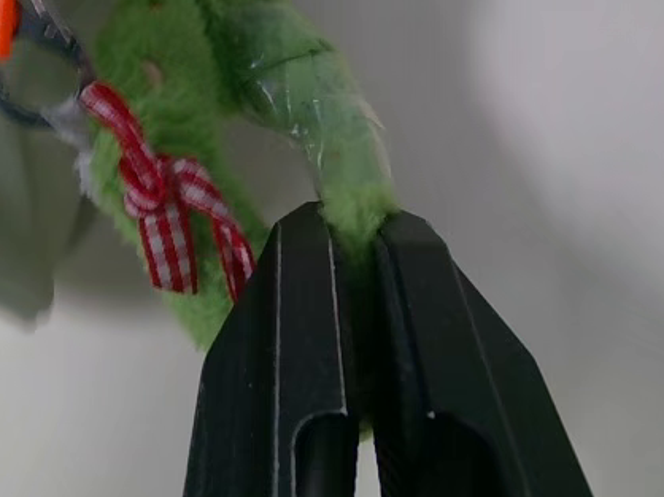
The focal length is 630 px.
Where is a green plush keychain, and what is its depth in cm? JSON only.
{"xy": [202, 46], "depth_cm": 10.5}
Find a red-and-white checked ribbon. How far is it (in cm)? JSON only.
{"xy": [164, 184], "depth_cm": 9.2}
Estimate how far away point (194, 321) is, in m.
0.094
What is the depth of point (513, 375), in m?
0.063
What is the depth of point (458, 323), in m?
0.066
